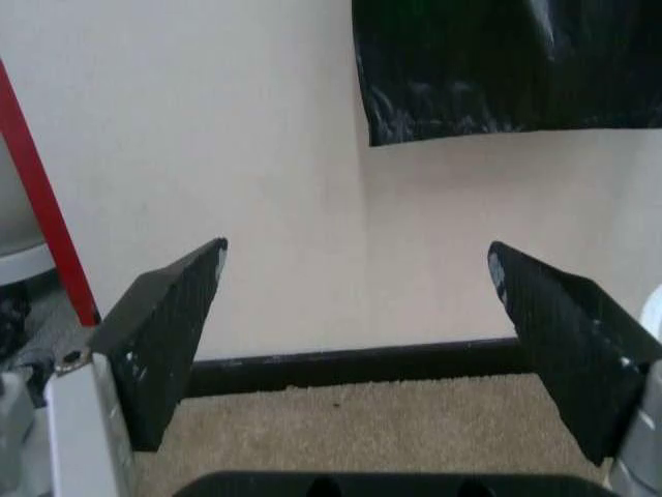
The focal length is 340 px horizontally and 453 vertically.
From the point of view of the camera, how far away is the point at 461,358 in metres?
0.520

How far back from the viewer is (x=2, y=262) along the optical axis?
2.149 ft

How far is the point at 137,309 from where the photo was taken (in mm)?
81

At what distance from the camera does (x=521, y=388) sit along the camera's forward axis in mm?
514

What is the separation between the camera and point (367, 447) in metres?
0.464

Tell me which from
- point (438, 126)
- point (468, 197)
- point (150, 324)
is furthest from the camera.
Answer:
point (468, 197)

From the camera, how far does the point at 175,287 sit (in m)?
0.090

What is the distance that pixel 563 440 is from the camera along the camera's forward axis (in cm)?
46.4

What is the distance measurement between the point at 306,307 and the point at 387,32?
290mm

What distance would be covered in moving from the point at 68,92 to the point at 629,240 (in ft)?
2.319

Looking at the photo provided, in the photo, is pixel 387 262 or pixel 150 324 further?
pixel 387 262

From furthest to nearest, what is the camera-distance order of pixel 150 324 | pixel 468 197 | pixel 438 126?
pixel 468 197
pixel 438 126
pixel 150 324

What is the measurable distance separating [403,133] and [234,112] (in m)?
0.189

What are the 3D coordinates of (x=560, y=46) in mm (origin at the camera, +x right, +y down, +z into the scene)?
(204, -136, 294)

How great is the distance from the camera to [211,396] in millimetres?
530

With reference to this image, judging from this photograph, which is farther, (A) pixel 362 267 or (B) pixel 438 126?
(A) pixel 362 267

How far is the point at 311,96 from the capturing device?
370mm

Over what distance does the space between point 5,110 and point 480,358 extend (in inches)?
29.96

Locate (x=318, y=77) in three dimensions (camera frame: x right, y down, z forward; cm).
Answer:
(-1.3, -14.1, 36.2)

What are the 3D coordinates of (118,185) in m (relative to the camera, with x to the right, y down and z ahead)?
(-0.260, -0.060, 0.405)

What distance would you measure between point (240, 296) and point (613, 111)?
45.1cm

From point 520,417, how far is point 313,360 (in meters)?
0.311

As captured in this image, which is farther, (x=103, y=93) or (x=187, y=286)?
(x=103, y=93)
